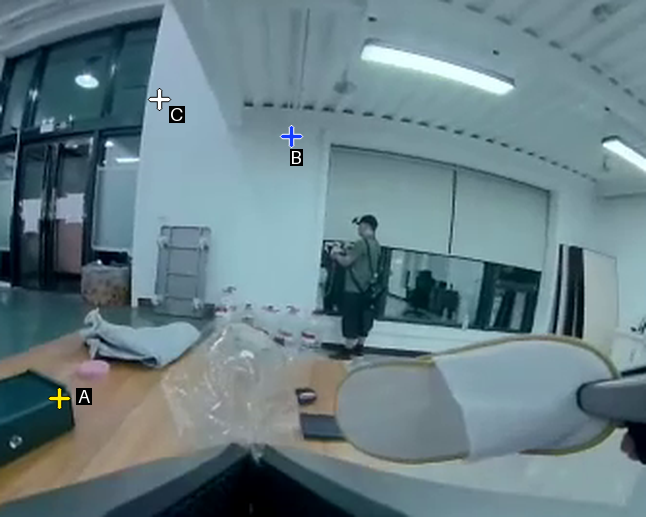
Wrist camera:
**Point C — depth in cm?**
313

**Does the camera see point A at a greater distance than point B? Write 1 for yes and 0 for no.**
0

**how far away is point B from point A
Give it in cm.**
354

